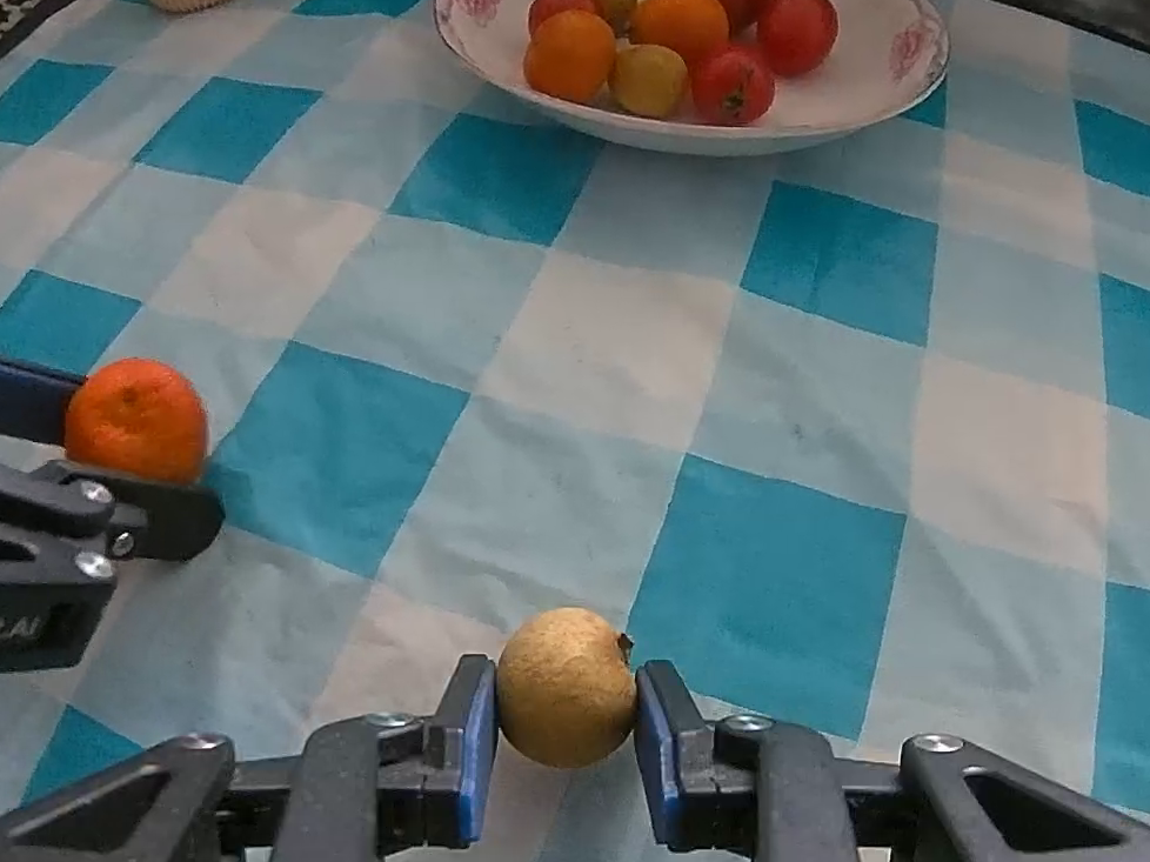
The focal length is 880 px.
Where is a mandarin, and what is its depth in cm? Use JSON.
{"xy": [134, 418], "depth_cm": 17.8}
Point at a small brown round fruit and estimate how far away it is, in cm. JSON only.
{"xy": [568, 685], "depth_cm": 13.1}
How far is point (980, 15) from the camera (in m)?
0.31
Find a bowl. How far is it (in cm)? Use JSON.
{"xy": [920, 49], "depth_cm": 26.2}
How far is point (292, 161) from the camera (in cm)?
27.4
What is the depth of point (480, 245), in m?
0.25
